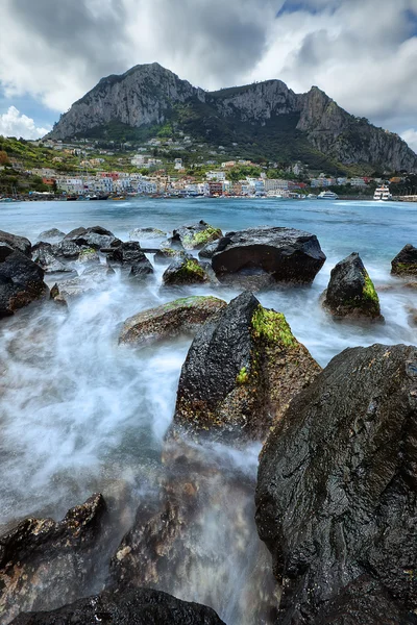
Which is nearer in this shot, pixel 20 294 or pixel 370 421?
pixel 370 421

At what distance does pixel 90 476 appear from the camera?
4340 millimetres

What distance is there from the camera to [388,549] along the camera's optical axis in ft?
7.44

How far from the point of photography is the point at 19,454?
185 inches

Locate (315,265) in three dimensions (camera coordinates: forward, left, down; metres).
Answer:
(12.71, -4.48, -1.99)

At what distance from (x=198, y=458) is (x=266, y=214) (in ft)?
178

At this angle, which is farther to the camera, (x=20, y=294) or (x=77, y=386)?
(x=20, y=294)

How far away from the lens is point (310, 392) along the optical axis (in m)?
4.03

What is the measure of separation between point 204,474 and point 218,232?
18.7 metres

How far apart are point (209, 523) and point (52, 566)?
1707 millimetres

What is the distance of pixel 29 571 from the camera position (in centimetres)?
302

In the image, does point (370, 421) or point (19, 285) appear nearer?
point (370, 421)

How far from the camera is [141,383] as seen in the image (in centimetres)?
676

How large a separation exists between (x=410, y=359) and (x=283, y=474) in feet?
5.72

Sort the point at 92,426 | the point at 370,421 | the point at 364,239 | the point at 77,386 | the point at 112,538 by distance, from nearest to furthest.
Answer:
the point at 370,421 → the point at 112,538 → the point at 92,426 → the point at 77,386 → the point at 364,239

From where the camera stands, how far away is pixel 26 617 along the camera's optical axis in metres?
2.08

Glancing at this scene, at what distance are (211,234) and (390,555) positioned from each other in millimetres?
19931

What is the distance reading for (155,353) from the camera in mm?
7609

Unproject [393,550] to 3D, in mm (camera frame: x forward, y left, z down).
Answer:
(2246, -1370, 1764)

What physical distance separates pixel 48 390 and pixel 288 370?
193 inches

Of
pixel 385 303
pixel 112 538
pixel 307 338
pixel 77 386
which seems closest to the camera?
pixel 112 538

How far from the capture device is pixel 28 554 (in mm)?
3111

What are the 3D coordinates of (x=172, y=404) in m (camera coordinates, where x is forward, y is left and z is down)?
(6.05, 0.72, 1.84)
